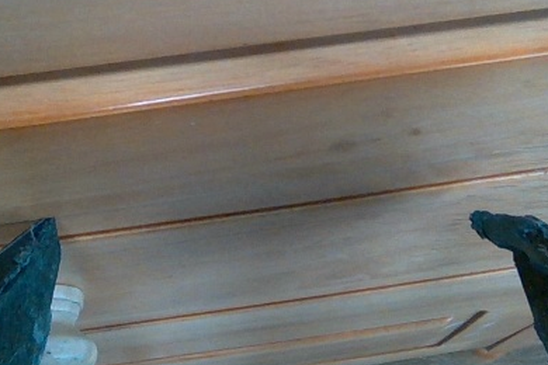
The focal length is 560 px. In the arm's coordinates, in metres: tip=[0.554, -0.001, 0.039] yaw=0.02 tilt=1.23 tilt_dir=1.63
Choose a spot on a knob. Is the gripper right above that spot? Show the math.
Knob: pixel (68, 348)
Going straight down, the gripper lands at: (273, 226)
Gap right in the picture: about -0.044 m
Gap up in the picture: about -0.013 m
Picture right, in the arm's axes = (cos(yaw), sin(yaw)) = (cos(0.02), sin(0.02)) = (1.000, 0.020)
Picture up, in the arm's axes = (-sin(yaw), cos(yaw)) = (-0.020, 1.000)
Move = gap right * picture right + gap up * picture up = -0.044 * (1.000, 0.020) + (-0.013) * (-0.020, 1.000) = (-0.044, -0.014) m
Goal = tip + move = (0.554, -0.001) + (-0.044, -0.014) = (0.510, -0.015) m
Distance to move = sqrt((-0.044)^2 + (-0.014)^2) = 0.046 m
Lined up (within 0.02 m)? 0.046 >= 0.02, so no
